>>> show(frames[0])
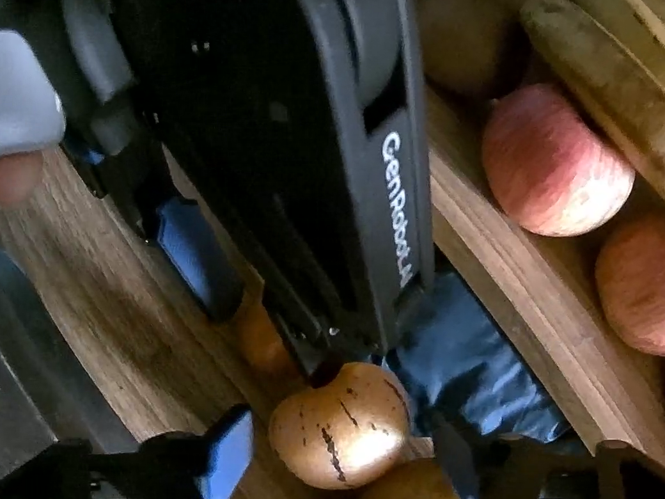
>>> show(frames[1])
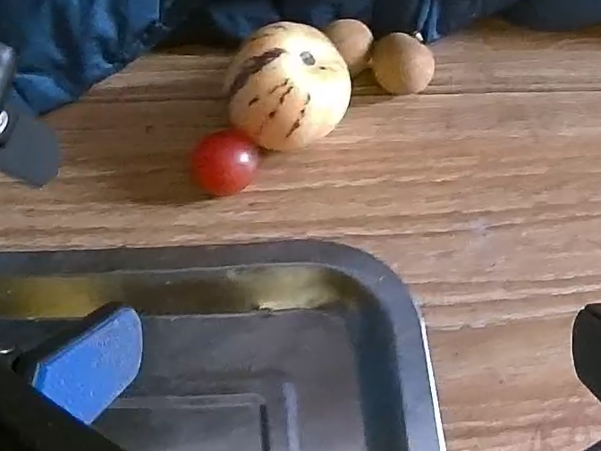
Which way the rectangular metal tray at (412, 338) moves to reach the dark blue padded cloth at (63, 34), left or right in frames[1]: left.
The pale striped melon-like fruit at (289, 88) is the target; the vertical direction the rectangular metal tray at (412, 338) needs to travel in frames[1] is up.
